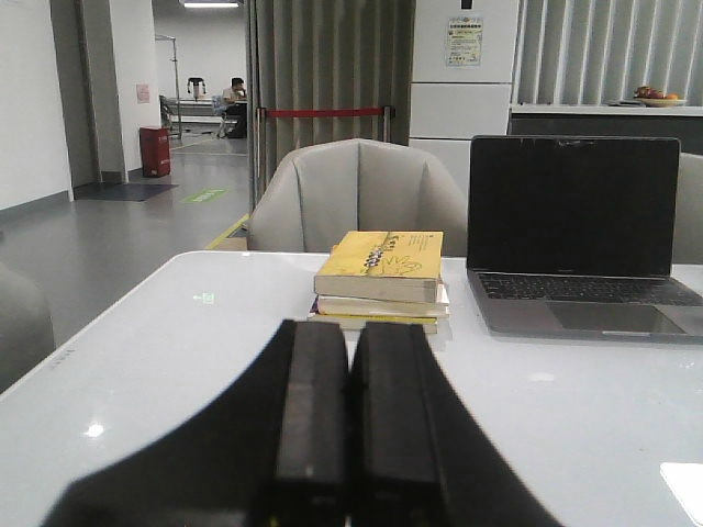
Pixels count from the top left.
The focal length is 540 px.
Relative to the camera, the surface at (231, 505) sits at a depth of 6.4 cm.
The range from the camera to the surface at (219, 377) is 53.6 cm.
The z-distance from the camera to the surface at (280, 299) is 73.3 cm.
